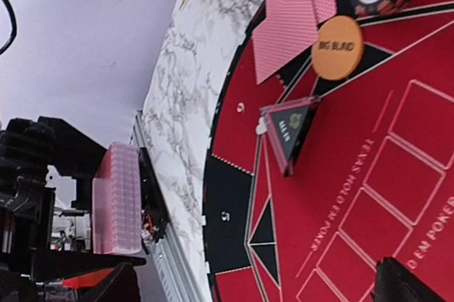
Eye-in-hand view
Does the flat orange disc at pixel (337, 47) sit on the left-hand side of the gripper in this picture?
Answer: no
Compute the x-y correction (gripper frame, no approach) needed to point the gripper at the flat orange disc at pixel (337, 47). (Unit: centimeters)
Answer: right 6.0 cm and up 3.4 cm
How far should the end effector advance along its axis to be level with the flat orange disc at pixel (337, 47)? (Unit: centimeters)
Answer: 16.3 cm
